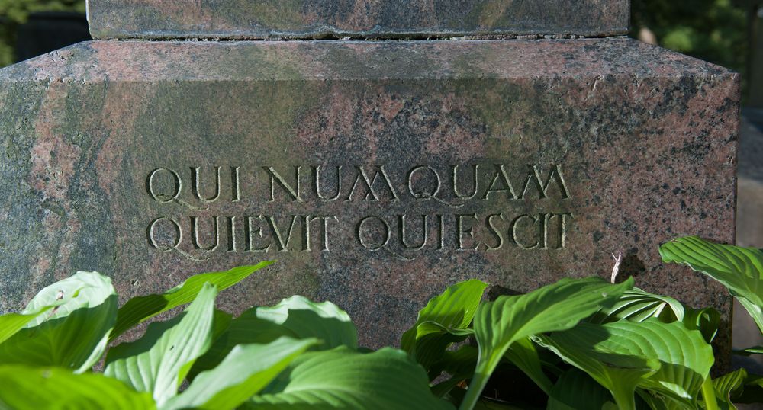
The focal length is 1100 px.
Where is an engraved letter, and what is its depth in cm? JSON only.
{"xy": [371, 184], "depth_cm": 116.3}
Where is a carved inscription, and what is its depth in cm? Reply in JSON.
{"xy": [359, 209], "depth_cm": 116.9}
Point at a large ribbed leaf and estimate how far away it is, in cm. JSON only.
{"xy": [534, 320], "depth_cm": 95.0}
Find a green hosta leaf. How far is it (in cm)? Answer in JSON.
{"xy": [350, 382], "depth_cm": 86.8}
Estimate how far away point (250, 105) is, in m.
1.14
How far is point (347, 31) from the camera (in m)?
1.20
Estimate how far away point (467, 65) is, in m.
1.16
